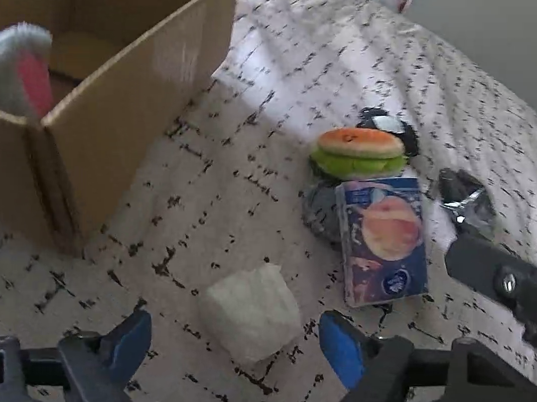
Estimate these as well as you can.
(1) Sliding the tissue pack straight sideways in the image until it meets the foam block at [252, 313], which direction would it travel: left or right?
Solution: left
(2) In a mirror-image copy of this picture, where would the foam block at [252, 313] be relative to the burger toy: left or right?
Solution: right
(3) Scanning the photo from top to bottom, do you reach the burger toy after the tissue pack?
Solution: no
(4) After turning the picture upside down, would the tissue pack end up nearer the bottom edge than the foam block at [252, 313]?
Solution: yes
